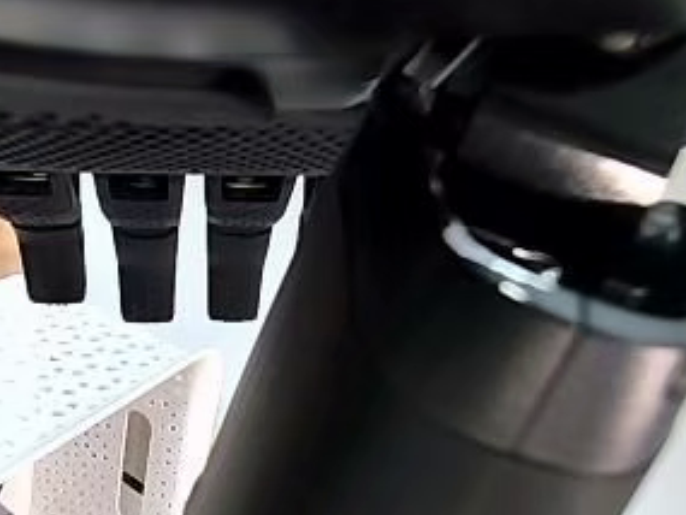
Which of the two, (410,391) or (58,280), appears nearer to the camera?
(410,391)

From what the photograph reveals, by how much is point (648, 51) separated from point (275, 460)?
50 millimetres

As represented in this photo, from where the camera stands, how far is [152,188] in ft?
0.445

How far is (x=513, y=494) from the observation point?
66mm

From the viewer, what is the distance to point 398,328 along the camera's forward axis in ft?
0.213

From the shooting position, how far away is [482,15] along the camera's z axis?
0.059 m

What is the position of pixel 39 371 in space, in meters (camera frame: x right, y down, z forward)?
(-0.145, 0.055, 0.327)

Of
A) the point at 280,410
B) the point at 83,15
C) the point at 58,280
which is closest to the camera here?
the point at 83,15

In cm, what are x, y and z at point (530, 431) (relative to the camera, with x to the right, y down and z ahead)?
(1.6, 1.5, 6.4)

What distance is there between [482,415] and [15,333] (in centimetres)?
33.3

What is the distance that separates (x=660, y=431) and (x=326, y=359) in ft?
0.099

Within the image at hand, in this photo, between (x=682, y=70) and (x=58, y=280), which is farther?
(x=58, y=280)

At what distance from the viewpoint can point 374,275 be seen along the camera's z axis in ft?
0.220

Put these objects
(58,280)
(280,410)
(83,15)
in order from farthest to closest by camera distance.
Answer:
(58,280) > (280,410) > (83,15)

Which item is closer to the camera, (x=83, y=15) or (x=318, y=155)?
(x=83, y=15)

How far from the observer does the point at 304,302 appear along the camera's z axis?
0.242 ft

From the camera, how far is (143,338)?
1.198ft

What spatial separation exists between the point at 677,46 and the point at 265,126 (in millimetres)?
36

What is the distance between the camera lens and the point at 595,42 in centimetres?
6.6

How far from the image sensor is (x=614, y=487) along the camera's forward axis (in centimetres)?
6.9

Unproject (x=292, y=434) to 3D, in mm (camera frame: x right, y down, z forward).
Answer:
(-5, 18, 72)

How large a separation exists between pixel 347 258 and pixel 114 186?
0.075 m
